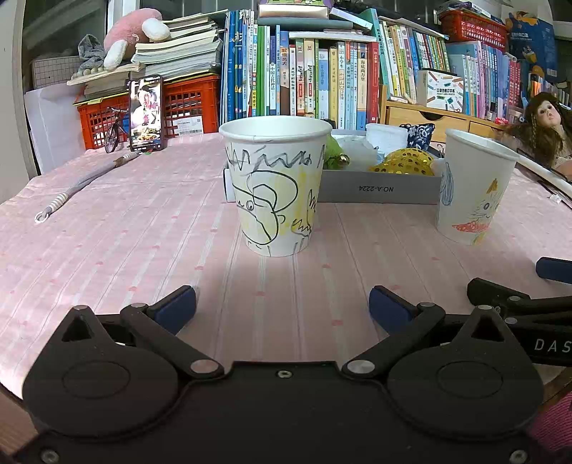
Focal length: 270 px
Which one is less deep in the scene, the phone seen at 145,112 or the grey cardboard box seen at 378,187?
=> The grey cardboard box is closer.
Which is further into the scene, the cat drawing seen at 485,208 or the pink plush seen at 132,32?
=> The pink plush, I'd say.
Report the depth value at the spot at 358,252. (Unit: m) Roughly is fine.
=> I'd estimate 0.19 m.
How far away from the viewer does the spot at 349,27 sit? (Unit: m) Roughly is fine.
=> About 0.46 m from the camera.
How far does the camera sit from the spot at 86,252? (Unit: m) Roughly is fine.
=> Maybe 0.18 m.
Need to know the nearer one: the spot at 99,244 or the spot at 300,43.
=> Should be the spot at 99,244.
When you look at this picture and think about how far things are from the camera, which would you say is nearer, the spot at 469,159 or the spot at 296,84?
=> Going with the spot at 469,159.
